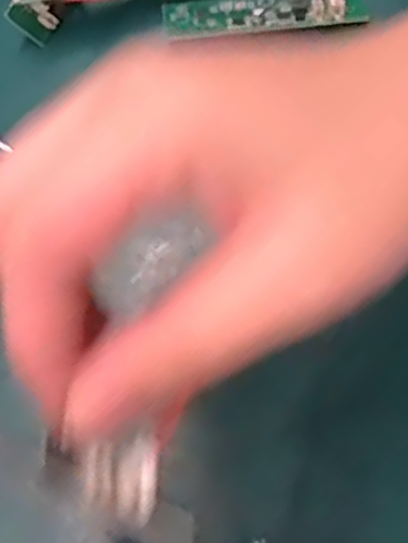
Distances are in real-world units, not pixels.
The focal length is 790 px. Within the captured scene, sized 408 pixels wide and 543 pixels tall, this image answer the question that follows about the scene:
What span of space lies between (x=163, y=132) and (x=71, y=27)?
0.201 metres

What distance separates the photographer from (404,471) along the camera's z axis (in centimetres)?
29.1

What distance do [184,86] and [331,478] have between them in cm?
17.8

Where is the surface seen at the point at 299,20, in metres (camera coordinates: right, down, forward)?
(0.039, -0.102, 0.310)

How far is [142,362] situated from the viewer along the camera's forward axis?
0.161 m

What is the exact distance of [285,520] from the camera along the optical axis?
0.933 ft

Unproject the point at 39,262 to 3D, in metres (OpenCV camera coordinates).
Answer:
(-0.031, -0.002, 0.157)

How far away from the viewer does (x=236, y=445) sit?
0.291 meters

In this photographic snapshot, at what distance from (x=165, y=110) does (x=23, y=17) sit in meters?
0.195

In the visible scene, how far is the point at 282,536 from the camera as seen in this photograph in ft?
0.930

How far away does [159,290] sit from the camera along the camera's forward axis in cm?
15.7

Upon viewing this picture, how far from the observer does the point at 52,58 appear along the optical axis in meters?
0.326

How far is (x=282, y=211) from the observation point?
15.6cm

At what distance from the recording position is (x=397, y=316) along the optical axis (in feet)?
1.010

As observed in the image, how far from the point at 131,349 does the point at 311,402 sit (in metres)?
0.150

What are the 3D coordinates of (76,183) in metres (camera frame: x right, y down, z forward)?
(-0.024, -0.017, 0.150)
